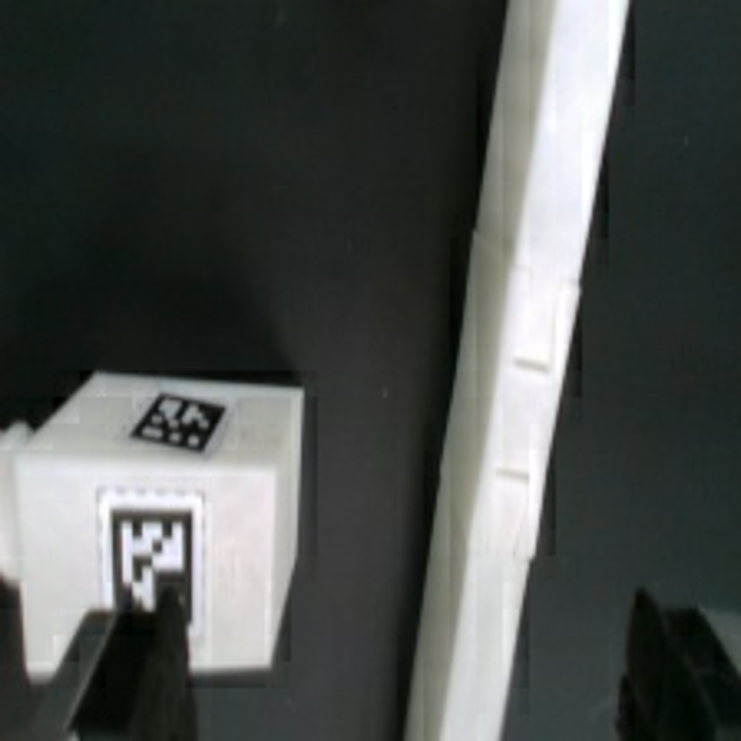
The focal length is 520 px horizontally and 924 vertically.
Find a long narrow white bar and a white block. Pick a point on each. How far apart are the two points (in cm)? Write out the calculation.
Long narrow white bar: pixel (560, 57), depth ≈ 13.9 cm
White block: pixel (137, 487), depth ≈ 13.6 cm
Offset in the image plane ≈ 12.8 cm
Depth offset = 13.9 − 13.6 = 0.3 cm
Distance = √(offset in the image plane² + depth offset²) = √(12.8² + 0.3²) = 12.8 cm
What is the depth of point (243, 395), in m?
0.17
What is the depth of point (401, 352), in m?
0.18
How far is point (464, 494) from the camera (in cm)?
16.7
